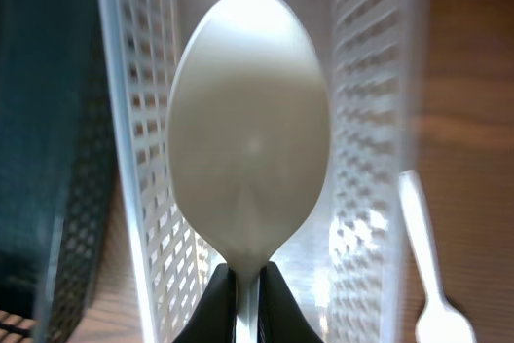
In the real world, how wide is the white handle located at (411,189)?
1.7 centimeters.
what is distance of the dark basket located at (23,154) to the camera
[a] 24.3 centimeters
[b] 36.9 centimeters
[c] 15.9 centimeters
a
